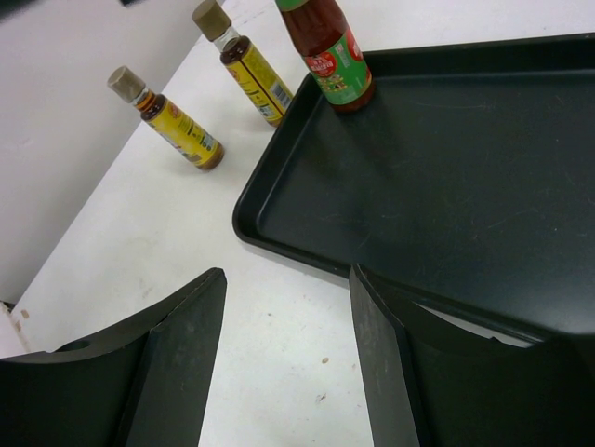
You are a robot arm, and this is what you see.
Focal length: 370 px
* **the yellow-labelled bottle at (192, 142) approach depth from the gripper tips (mm):** 282
* **the red-labelled bottle at (319, 30) depth along approach from the gripper tips (mm):** 252
* **the red-labelled bottle at (319, 30) left/right of gripper:** right
* **the yellow-labelled bottle at (192, 142) left/right of gripper:** left
